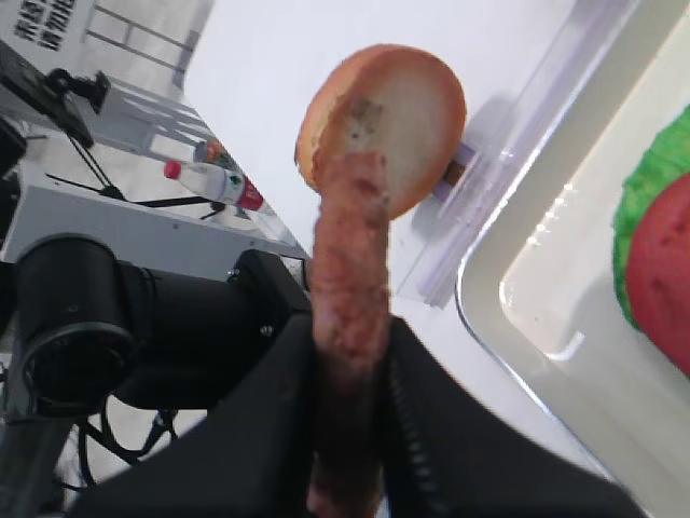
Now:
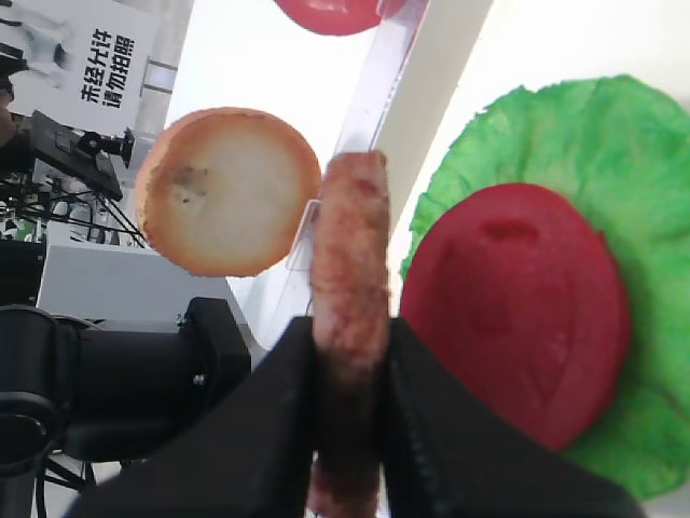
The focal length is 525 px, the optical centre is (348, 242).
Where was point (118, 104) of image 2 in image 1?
[56, 46]
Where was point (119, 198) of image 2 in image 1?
[90, 145]
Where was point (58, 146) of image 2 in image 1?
[26, 78]
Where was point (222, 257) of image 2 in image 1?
hidden
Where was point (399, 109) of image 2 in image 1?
[603, 69]
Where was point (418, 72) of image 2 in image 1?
[630, 37]
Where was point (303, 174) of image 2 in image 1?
[449, 127]
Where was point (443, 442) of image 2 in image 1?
on the gripper
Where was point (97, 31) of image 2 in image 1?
out of view
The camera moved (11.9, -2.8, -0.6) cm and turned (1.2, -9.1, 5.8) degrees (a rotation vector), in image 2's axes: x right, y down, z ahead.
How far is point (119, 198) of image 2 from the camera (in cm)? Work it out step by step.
In image 1: (90, 145)
Lens distortion: small
With the camera's turn undone = (90, 145) rotated by (-1.2, 9.1, -5.8) degrees = (180, 183)
Shift in x = 180 - 119 = 61 px
Pixels from centre = 180 - 348 = -168 px
Depth = (focal length * move right - pixels from centre * move ahead) / shift = (525 * 11.9 - (-168) * (-0.6)) / 61 = (6247.5 - 100.8) / 61 = 6146.7 / 61 = 100.8 cm
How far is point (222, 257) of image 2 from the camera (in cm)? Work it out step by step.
In image 1: hidden, so can't triangulate
Depth by eye ≈ 28.1 cm
